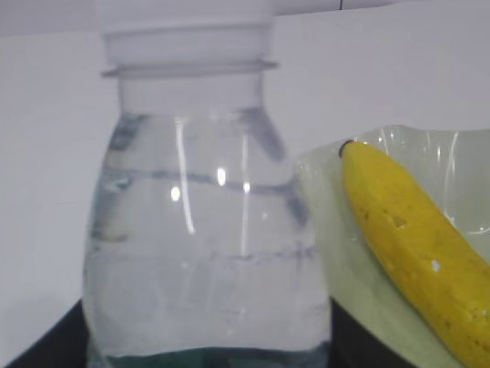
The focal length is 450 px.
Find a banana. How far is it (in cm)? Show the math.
Pixel: (432, 264)
Opposite edges: (394, 283), (456, 231)
Apparent size = √((456 − 394)² + (283 − 231)²) = 81 px
True size ≈ 4.0 cm
Depth = focal length × true size ÷ apparent size = 450 × 4.0 ÷ 81 = 22.2 cm
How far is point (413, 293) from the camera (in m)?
0.224
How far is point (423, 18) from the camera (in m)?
0.724
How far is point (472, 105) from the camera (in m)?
0.440
